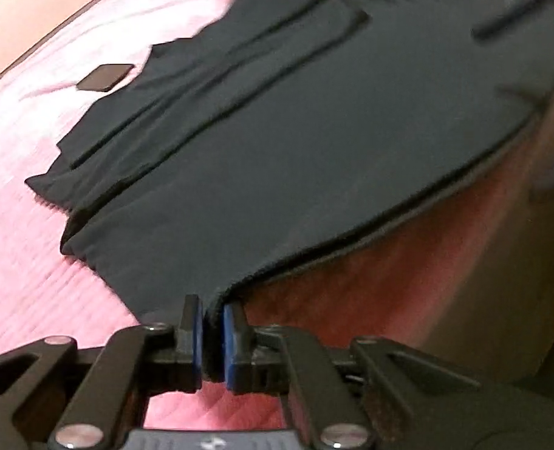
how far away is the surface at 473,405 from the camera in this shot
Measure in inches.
2.8in, roughly.

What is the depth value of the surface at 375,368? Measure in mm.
Approximately 87mm.

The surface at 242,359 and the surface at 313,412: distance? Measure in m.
Looks like 0.032m.

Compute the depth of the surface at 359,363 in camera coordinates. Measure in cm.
Its depth is about 9.3cm.

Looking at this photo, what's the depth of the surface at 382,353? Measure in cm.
Looks like 9.3cm.

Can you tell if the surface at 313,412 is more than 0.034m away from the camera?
yes

